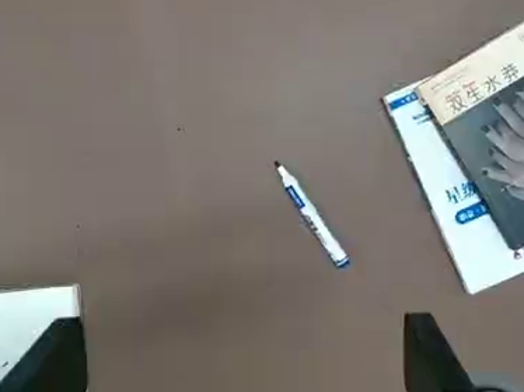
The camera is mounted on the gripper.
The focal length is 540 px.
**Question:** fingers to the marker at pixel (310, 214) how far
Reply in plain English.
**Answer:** Estimated at 44.4 cm.

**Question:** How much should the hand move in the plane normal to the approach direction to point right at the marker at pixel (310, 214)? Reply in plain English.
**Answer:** Move 4.1 cm right and 9.1 cm down.

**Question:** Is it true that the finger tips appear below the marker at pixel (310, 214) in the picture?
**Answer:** Yes.

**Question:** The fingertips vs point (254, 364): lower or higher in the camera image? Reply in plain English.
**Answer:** In the camera image, the fingertips appear higher than point (254, 364).

